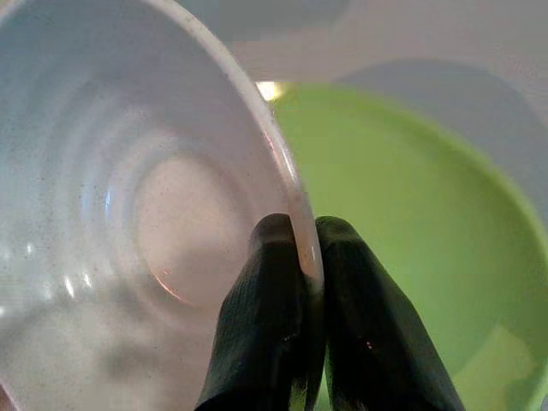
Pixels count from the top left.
Depth-wise, of the surface at column 62, row 246 and the surface at column 369, row 269, the nearer is the surface at column 369, row 269.
Between the surface at column 208, row 313 and the surface at column 251, row 208, the one that lies farther from the camera is the surface at column 208, row 313.
The surface at column 20, row 142 is at a depth of 14 cm.
Checking the surface at column 172, row 128 against the surface at column 262, row 140, the one with less depth is the surface at column 262, row 140.
